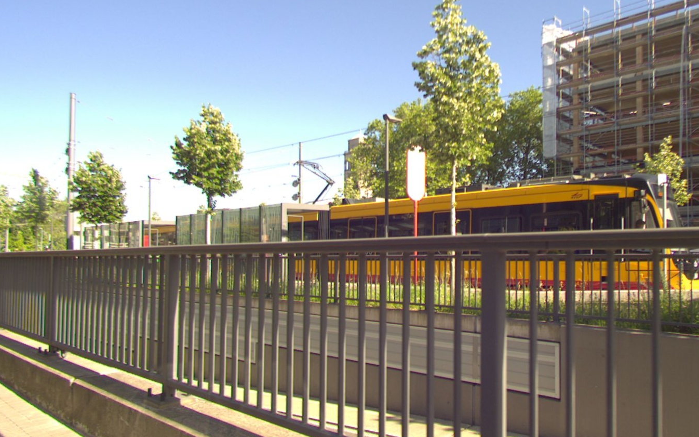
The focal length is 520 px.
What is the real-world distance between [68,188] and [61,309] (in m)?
22.2

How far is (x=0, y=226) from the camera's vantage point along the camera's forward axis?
129ft

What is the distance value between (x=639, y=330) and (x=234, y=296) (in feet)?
34.2

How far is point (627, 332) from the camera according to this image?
643cm

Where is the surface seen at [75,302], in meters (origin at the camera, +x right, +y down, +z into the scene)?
(-2.38, 0.72, 4.74)

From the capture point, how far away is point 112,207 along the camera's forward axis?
24618mm

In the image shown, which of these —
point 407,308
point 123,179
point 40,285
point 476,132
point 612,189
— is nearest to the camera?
point 40,285

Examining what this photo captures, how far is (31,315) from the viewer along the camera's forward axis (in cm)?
558

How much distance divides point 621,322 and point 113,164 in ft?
78.7

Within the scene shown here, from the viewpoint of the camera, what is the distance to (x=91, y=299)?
14.7 ft

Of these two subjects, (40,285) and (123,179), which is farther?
(123,179)

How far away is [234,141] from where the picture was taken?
18080 millimetres

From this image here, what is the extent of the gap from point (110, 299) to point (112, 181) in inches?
880

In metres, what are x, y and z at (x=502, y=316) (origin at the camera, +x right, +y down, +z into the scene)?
(2.53, 1.57, 8.30)

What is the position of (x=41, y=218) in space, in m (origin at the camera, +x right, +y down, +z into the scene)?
(-17.64, 0.05, 31.72)

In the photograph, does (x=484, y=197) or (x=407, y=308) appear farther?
(x=484, y=197)

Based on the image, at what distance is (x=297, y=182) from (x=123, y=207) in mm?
15734

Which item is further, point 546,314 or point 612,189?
point 612,189

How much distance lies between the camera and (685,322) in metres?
6.59

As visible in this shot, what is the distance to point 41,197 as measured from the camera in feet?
106

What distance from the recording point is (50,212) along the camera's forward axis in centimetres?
3240

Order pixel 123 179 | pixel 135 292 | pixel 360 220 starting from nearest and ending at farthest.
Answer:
pixel 135 292
pixel 360 220
pixel 123 179

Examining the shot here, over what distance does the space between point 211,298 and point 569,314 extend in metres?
9.66
